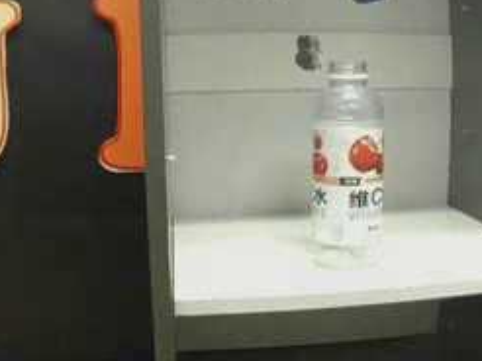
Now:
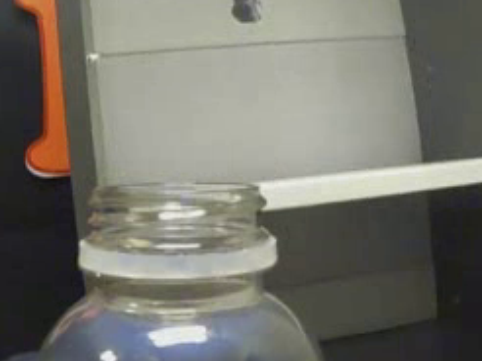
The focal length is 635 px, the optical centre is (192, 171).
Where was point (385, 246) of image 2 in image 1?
hidden
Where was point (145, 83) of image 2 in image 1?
[213, 122]
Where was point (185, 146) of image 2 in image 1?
[242, 178]
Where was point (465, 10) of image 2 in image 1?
out of view
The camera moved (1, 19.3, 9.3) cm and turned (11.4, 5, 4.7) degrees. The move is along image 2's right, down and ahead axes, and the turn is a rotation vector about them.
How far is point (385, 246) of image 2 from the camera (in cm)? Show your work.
Same point in image 1: hidden, so can't triangulate
Depth by eye ≈ 67.6 cm
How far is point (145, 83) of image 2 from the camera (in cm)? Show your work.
Same point in image 1: (213, 122)
Lens distortion: too large to triangulate
Depth by eye ≈ 67.1 cm
